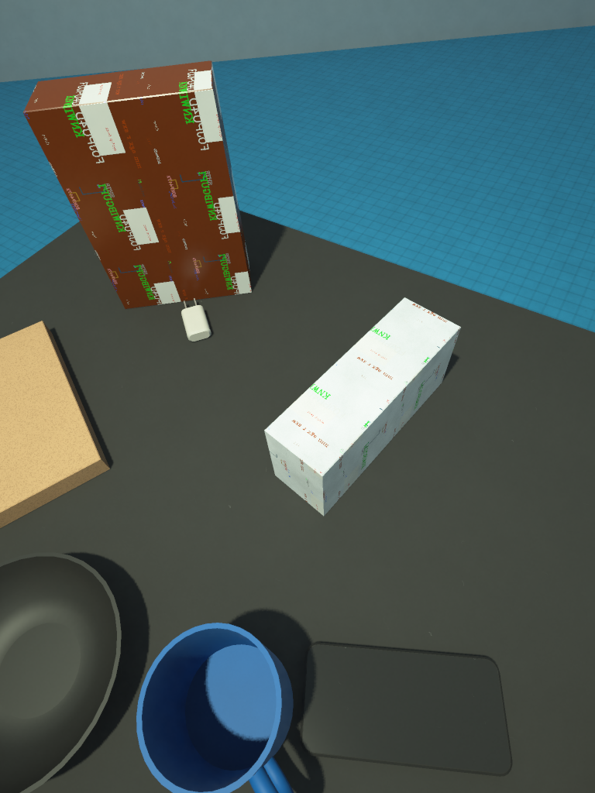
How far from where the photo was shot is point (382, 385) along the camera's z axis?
14.78 inches

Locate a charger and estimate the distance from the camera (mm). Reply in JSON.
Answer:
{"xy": [195, 323], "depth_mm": 527}

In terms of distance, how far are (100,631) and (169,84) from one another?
18.03 inches

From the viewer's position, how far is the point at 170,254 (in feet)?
1.679

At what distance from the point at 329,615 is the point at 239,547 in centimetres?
9.3

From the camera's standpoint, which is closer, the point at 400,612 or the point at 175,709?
the point at 175,709

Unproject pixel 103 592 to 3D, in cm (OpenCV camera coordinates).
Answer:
(-15.0, 15.1, 34.9)

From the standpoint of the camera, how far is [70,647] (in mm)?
354

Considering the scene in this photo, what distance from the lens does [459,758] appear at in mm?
299

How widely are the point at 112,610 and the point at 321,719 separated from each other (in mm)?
169

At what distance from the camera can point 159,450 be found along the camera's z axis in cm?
45.3

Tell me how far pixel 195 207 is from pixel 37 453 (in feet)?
0.955

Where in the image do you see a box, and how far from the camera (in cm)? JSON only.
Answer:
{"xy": [360, 403], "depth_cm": 36.6}

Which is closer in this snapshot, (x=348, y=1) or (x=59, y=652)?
(x=59, y=652)

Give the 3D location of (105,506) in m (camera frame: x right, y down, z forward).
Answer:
(-0.179, 0.103, 0.423)

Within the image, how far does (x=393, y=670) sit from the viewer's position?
1.079 ft

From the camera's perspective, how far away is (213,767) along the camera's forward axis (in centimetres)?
30.2

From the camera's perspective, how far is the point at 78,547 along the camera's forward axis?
402mm

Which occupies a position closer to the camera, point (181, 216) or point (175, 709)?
point (175, 709)
